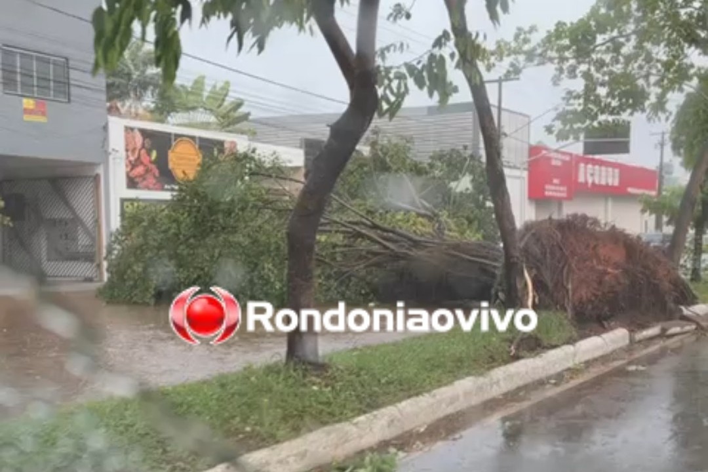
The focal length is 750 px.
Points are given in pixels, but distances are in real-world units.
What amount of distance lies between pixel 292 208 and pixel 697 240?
12.4m

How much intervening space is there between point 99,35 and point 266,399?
3314 millimetres

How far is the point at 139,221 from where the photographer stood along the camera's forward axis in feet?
48.3

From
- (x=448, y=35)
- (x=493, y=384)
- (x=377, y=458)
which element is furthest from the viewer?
(x=493, y=384)

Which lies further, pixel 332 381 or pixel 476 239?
pixel 476 239

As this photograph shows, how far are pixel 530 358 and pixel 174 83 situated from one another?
6069 mm

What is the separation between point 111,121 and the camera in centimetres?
1988

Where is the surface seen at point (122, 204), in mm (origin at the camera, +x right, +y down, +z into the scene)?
(-6222, -856, 20125)

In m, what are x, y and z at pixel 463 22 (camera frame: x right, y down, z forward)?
(0.91, -1.76, 6.17)

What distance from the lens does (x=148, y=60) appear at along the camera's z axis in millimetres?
16484

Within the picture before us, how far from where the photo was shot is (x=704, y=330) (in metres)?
11.9

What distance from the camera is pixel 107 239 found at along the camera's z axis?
20125 millimetres

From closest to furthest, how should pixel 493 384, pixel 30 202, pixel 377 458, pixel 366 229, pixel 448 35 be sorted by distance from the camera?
pixel 377 458 → pixel 448 35 → pixel 493 384 → pixel 366 229 → pixel 30 202

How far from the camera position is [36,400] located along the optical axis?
5.63 metres

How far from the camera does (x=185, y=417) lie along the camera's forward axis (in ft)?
15.4

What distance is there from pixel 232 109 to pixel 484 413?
25.4m

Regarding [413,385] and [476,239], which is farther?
[476,239]

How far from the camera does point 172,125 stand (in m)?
21.4

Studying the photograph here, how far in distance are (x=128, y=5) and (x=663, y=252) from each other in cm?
1297

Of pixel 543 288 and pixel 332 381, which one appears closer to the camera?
pixel 332 381

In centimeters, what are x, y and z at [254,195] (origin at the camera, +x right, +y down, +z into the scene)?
(-171, -69, 1275)

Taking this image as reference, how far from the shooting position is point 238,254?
43.3ft

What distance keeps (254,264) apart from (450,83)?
838 centimetres
